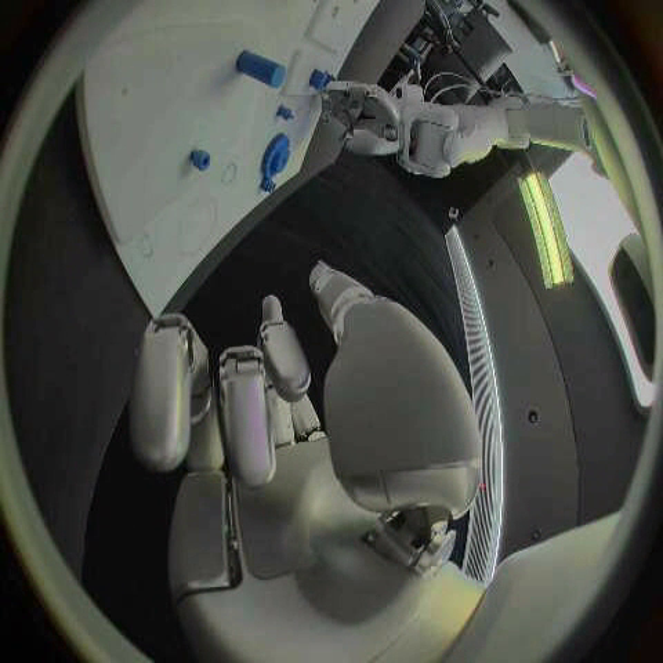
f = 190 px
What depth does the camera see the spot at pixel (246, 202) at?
The spot at pixel (246, 202) sits about 9.9 in away.
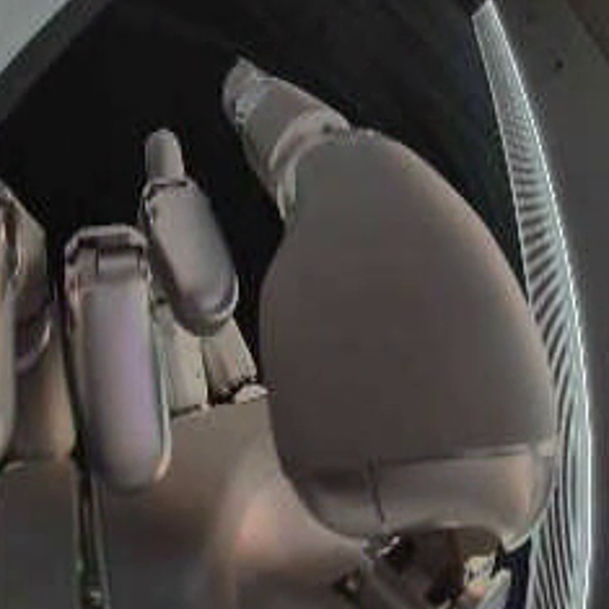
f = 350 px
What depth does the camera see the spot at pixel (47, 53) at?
The spot at pixel (47, 53) sits about 8.5 in away.
